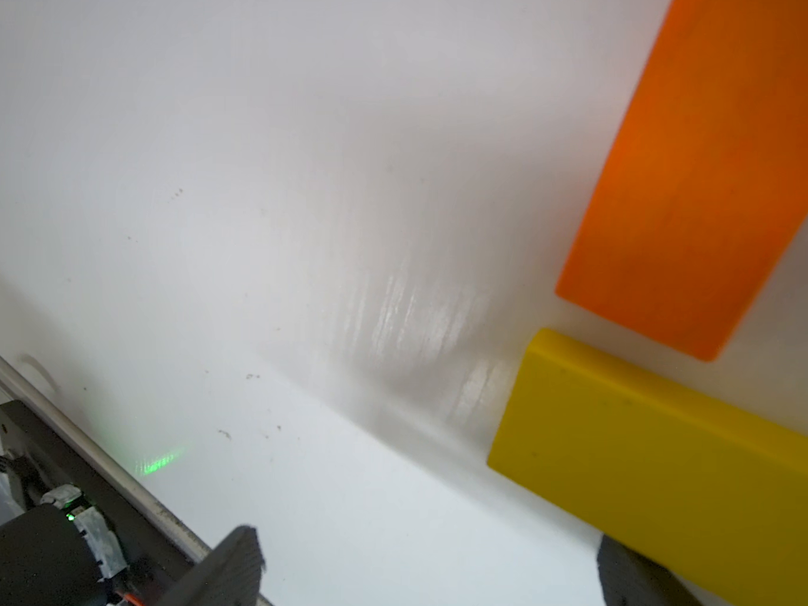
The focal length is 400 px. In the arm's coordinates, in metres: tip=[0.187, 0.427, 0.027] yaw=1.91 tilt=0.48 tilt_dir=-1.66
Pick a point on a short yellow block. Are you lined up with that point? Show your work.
Short yellow block: pixel (731, 498)
Where the gripper would land: (450, 509)
Error right in the image ≈ 0.056 m
Error up in the image ≈ 0.030 m
Image right, in the arm's axes = (cos(yaw), sin(yaw)) = (cos(1.91), sin(1.91)) = (-0.333, 0.943)
Image up, in the arm's axes = (-sin(yaw), cos(yaw)) = (-0.943, -0.333)
Move = error right × image right + error up × image up = 0.056 × (-0.333, 0.943) + 0.030 × (-0.943, -0.333) = (-0.047, 0.043) m
Target = tip + move = (0.187, 0.427) + (-0.047, 0.043) = (0.140, 0.470) m
Distance to move = √((-0.047)² + 0.043²) = 0.064 m
Lined up (within 0.02 m)? 0.064 ≥ 0.02, so no
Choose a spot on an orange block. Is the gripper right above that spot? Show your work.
Orange block: pixel (774, 62)
Where the gripper would land: (450, 509)
Error right in the image ≈ 0.050 m
Error up in the image ≈ 0.093 m
Image right, in the arm's axes = (cos(yaw), sin(yaw)) = (cos(1.91), sin(1.91)) = (-0.333, 0.943)
Image up, in the arm's axes = (-sin(yaw), cos(yaw)) = (-0.943, -0.333)
Move = error right × image right + error up × image up = 0.050 × (-0.333, 0.943) + 0.093 × (-0.943, -0.333) = (-0.104, 0.016) m
Target = tip + move = (0.187, 0.427) + (-0.104, 0.016) = (0.083, 0.443) m
Distance to move = √((-0.104)² + 0.016²) = 0.105 m
Lined up (within 0.02 m)? 0.105 ≥ 0.02, so no
